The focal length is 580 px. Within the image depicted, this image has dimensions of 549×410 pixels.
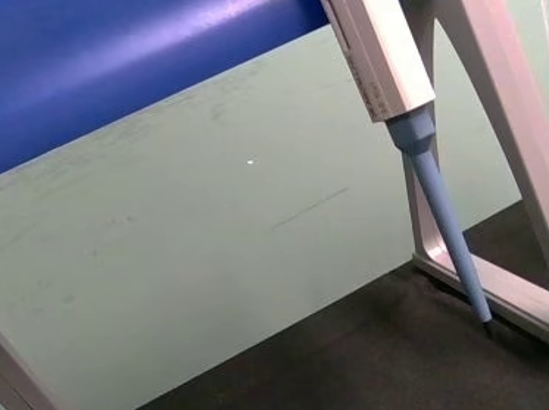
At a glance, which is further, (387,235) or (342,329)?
(387,235)

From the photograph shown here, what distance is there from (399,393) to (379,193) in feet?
1.566

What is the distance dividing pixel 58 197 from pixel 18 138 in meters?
0.444

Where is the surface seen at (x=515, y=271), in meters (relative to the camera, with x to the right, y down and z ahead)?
(0.161, 0.044, 0.384)

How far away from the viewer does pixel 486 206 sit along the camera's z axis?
0.838m

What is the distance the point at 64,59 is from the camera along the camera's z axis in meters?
0.226

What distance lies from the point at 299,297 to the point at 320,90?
0.904 ft

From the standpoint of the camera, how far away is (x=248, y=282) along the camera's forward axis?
0.753 metres

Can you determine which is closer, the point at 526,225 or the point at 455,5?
the point at 455,5

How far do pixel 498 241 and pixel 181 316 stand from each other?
0.435 metres

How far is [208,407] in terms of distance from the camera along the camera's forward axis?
1.255ft

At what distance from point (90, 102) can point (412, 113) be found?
0.128m

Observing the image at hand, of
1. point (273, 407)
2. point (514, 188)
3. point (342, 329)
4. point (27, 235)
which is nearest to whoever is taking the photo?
point (273, 407)

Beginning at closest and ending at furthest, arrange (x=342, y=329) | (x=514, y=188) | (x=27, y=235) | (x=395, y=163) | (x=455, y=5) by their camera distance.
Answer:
1. (x=455, y=5)
2. (x=342, y=329)
3. (x=27, y=235)
4. (x=395, y=163)
5. (x=514, y=188)

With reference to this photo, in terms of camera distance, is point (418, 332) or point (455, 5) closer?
point (455, 5)

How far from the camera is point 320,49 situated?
2.315 ft

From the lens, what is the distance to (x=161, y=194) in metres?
0.684

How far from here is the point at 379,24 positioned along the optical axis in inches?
8.80

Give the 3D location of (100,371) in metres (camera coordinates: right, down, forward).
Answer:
(-0.217, 0.208, 0.714)

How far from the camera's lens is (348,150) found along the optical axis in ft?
2.471

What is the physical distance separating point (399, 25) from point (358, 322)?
0.772 feet

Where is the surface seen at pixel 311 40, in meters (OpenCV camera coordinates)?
(0.044, -0.195, 0.699)

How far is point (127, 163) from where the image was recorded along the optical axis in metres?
0.661
